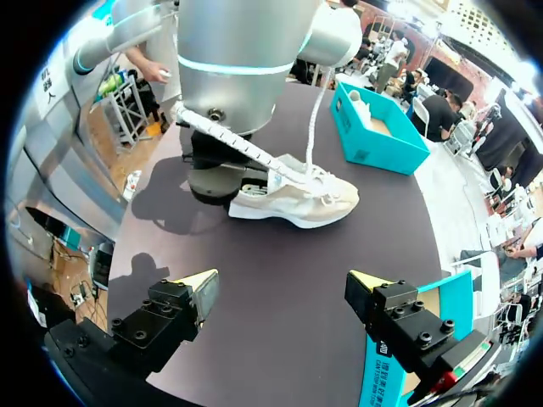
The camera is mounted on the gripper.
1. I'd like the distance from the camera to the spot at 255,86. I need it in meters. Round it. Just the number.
0.10
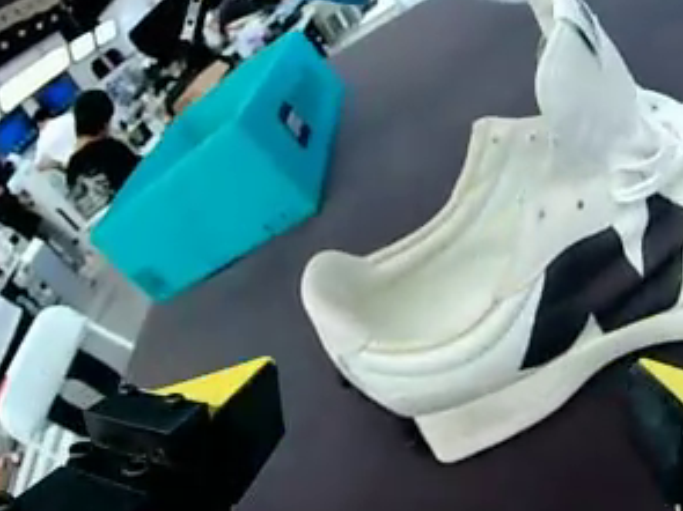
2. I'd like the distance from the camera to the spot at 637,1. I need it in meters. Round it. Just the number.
0.42
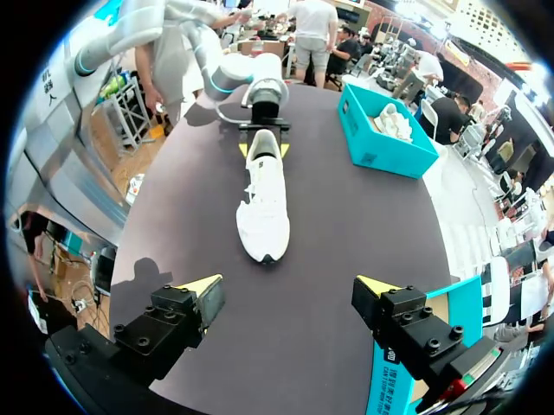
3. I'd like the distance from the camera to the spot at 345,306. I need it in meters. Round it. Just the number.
0.34
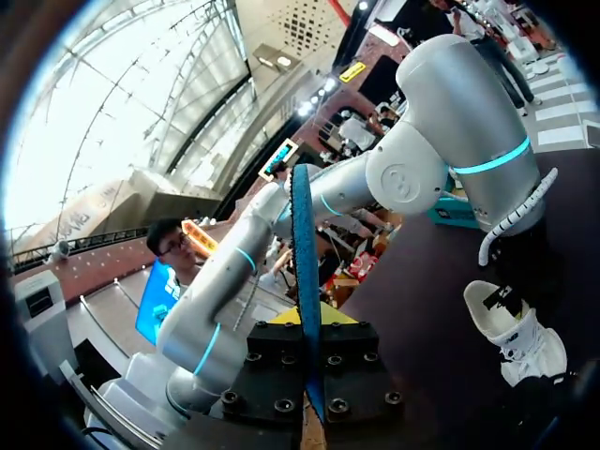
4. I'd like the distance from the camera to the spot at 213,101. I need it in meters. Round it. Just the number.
4.66
